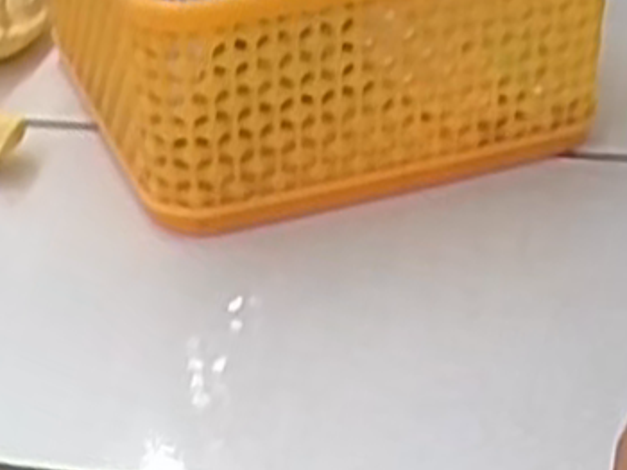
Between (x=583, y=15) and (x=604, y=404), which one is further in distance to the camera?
(x=583, y=15)

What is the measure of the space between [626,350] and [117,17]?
0.456 ft

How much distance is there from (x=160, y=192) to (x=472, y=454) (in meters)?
0.106

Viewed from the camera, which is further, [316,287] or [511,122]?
[511,122]

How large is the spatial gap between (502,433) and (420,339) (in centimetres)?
3.2

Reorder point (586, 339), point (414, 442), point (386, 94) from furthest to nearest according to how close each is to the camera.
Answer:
1. point (386, 94)
2. point (586, 339)
3. point (414, 442)

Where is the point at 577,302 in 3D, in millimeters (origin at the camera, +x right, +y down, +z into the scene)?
(61, 15, 326)

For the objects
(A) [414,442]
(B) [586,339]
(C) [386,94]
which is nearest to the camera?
(A) [414,442]

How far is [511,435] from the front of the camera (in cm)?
28.8

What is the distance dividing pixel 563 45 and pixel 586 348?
0.086m

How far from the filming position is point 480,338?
0.314 m

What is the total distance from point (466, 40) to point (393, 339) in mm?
80

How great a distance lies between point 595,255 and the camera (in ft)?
1.129

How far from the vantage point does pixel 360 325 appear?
0.317 meters

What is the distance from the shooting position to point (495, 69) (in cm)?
35.2

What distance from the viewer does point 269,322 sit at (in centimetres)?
31.5

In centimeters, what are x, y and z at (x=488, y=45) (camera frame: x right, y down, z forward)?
(4.4, -4.7, 34.7)

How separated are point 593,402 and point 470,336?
0.033m

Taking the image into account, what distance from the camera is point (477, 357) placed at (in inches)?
12.08

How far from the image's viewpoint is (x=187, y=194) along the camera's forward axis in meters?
0.339

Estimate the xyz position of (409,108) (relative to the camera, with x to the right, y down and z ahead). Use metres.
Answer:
(0.024, -0.032, 0.349)

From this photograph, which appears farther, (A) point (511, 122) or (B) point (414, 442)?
(A) point (511, 122)

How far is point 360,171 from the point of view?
35.1 centimetres
